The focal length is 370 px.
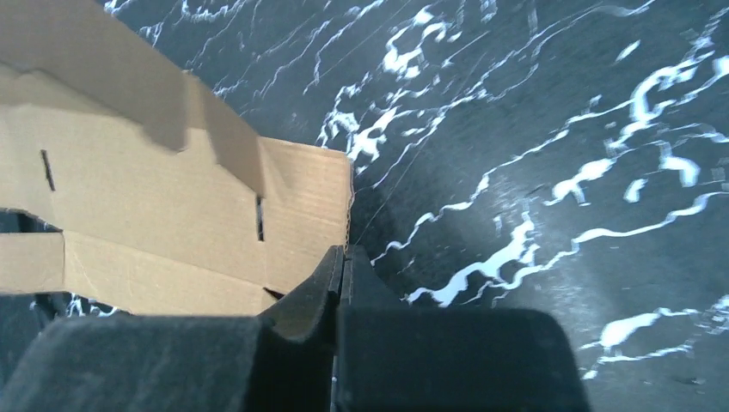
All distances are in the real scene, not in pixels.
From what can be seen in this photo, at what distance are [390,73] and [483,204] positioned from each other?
0.091 m

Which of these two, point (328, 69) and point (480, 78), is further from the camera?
point (328, 69)

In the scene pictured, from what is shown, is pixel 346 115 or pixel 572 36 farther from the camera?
pixel 346 115

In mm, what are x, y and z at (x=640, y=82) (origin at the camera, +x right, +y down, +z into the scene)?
(125, -58, 167)

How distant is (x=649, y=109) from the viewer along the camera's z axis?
0.165 m

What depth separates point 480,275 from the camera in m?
0.184

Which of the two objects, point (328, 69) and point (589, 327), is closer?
point (589, 327)

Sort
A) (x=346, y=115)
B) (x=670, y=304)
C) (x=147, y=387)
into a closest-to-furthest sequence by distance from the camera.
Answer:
(x=147, y=387)
(x=670, y=304)
(x=346, y=115)

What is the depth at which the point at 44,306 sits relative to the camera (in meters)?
0.309

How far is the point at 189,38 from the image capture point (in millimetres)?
273

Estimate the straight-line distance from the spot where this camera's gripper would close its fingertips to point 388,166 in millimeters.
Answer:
75

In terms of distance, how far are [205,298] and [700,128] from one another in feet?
0.907

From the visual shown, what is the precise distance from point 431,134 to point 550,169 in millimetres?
62

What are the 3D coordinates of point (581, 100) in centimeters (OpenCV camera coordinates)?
(10.3, -5.2, 17.5)

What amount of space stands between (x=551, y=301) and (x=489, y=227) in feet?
0.144

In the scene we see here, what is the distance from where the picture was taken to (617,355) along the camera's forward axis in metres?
0.161

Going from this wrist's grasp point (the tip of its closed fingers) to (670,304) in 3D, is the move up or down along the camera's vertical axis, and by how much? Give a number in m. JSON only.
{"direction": "down", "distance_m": 0.022}

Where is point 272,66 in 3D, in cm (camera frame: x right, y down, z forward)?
(-6.1, -9.4, 24.3)

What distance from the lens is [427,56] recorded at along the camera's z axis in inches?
8.07

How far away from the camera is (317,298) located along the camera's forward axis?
0.291ft

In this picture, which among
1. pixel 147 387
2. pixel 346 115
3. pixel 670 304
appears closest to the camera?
pixel 147 387

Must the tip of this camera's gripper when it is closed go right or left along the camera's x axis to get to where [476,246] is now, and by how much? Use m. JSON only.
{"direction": "right", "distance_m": 0.064}

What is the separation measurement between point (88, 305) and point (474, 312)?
13.56 inches

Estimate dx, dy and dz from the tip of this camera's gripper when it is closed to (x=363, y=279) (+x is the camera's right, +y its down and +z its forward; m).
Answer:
(0.007, 0.002, -0.046)

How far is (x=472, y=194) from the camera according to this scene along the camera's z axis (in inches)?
7.46

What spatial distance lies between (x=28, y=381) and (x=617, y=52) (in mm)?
221

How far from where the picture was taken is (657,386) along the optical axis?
0.155 m
